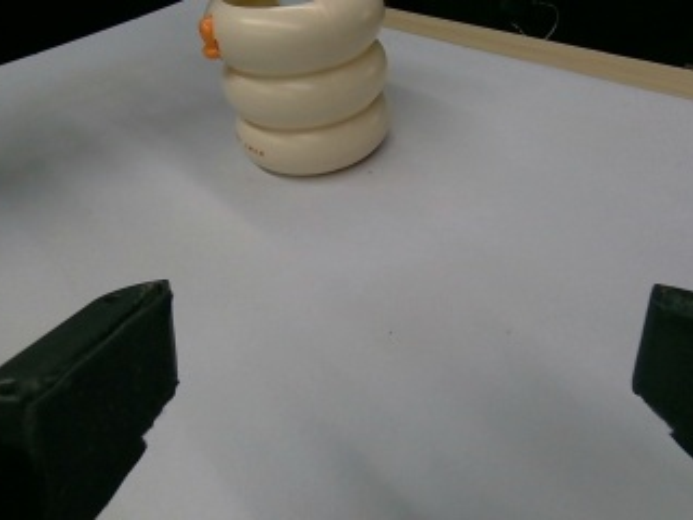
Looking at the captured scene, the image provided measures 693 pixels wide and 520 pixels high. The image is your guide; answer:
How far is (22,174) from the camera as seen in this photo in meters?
0.35

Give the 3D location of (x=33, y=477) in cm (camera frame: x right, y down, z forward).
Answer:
(-3.7, 2.6, 5.6)

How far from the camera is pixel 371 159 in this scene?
30.9 centimetres

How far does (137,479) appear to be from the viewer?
178mm

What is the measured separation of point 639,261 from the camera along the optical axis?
222 millimetres

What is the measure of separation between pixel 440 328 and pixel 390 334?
2.2 centimetres

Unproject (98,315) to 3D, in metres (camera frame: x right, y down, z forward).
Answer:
(-0.039, 0.009, 0.074)

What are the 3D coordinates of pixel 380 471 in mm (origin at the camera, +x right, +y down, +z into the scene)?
(12, 76, 169)

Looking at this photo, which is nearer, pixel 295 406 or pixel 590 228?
pixel 295 406

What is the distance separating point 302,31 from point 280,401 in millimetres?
179

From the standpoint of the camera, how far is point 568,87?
346 mm

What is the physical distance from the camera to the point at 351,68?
259 mm

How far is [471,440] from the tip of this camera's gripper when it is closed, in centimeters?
9.1

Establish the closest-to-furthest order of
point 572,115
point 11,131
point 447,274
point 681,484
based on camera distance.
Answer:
point 681,484 < point 447,274 < point 572,115 < point 11,131

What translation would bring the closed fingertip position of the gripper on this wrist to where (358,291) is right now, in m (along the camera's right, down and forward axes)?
(-0.005, 0.009, 0.118)

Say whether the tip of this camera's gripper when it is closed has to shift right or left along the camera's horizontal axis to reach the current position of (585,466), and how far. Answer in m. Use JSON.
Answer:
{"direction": "right", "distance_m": 0.072}

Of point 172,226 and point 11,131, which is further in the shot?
point 11,131

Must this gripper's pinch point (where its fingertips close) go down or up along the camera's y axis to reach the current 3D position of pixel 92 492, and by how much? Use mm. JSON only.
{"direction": "down", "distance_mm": 26}

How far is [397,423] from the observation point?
18.0 centimetres

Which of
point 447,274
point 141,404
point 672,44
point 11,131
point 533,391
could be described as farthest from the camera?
point 672,44

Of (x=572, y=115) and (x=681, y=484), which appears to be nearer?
(x=681, y=484)

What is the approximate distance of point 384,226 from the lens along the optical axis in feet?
0.86

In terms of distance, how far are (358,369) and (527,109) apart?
23.7 cm

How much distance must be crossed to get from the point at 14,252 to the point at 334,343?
0.21 m

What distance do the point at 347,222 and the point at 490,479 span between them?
15.2 cm

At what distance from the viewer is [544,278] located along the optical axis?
221 millimetres

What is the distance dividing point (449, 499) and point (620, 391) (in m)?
0.08
